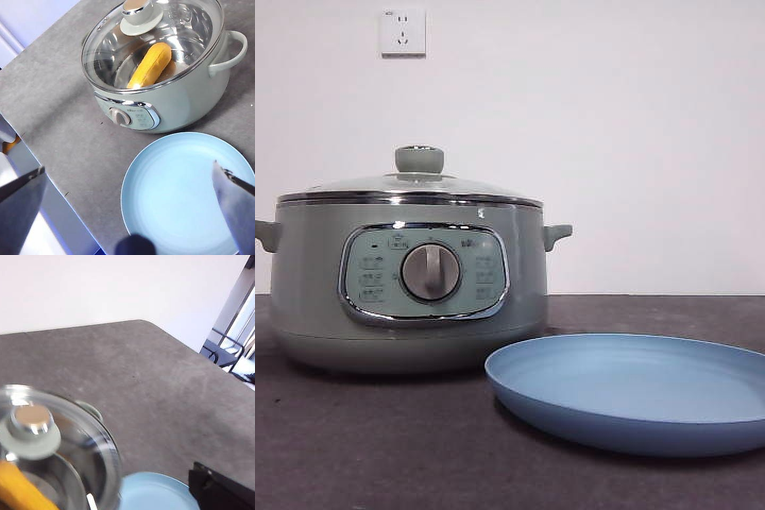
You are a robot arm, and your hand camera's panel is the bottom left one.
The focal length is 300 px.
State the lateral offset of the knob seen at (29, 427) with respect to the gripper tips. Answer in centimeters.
6.4 cm left
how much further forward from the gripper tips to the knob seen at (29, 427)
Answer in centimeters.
17.5 cm
